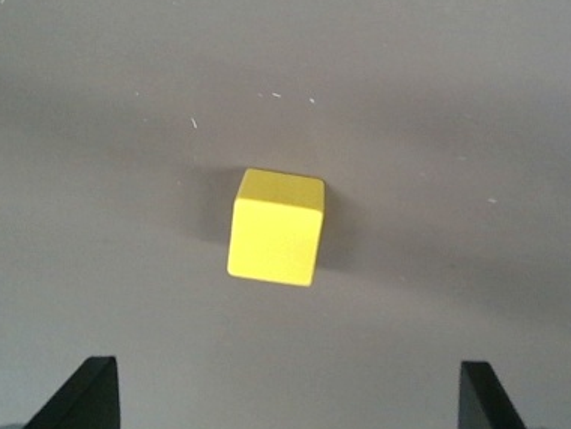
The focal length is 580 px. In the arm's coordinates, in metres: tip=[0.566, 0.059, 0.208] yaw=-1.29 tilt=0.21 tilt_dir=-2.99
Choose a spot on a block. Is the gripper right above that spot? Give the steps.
Block: at (280, 206)
Going straight down, the gripper lands at: (320, 152)
Error right in the image ≈ -0.021 m
Error up in the image ≈ -0.017 m
Image right, in the arm's axes = (cos(yaw), sin(yaw)) = (cos(-1.29), sin(-1.29)) = (0.277, -0.961)
Image up, in the arm's axes = (-sin(yaw), cos(yaw)) = (0.961, 0.277)
Move = error right · image right + error up · image up = -0.021 · (0.277, -0.961) + (-0.017) · (0.961, 0.277) = (-0.022, 0.015) m
Target = tip + move = (0.566, 0.059) + (-0.022, 0.015) = (0.544, 0.074) m
Length of the move = √((-0.022)² + 0.015²) = 0.027 m
Lined up (within 0.02 m)? 0.027 ≥ 0.02, so no
